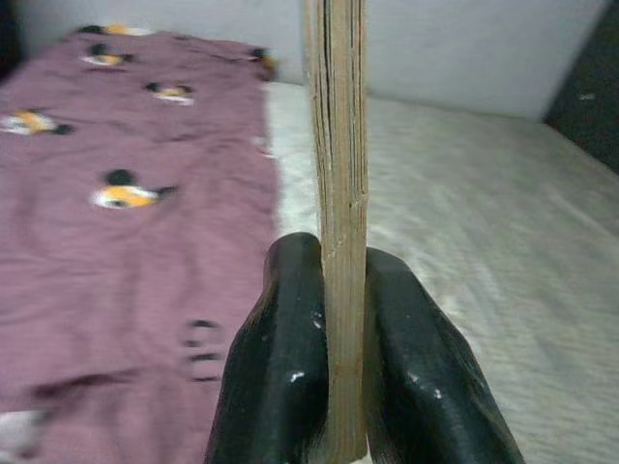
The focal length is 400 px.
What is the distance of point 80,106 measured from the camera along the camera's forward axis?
88.6cm

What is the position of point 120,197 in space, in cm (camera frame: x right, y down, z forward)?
(-33.2, -5.8, 67.4)

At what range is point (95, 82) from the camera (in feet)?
3.205

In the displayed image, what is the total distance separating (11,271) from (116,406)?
11.07 inches

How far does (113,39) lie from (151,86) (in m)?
0.280

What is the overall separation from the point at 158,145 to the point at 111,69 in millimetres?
405

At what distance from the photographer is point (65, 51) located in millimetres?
1067

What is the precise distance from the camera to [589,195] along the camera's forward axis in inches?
43.27

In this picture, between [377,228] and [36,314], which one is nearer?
[36,314]

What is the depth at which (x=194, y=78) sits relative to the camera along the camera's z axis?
44.18 inches

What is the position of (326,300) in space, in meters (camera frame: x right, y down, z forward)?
(0.002, 0.013, 0.072)

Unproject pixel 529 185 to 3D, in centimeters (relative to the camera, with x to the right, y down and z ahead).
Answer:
(59.3, -12.7, 107.3)

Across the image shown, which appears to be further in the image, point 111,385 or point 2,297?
point 2,297

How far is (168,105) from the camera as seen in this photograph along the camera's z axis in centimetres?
96.8

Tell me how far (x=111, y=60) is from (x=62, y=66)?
0.405 ft

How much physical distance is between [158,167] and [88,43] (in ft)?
2.076

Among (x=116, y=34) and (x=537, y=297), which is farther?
(x=116, y=34)

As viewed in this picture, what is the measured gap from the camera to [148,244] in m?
0.590

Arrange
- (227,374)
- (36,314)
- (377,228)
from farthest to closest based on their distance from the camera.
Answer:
(377,228) → (36,314) → (227,374)

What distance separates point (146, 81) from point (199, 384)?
0.887m

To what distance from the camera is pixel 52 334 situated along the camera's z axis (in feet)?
1.453

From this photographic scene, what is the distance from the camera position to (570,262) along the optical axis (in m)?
0.808

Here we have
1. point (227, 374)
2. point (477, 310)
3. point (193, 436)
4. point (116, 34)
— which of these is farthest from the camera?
point (116, 34)
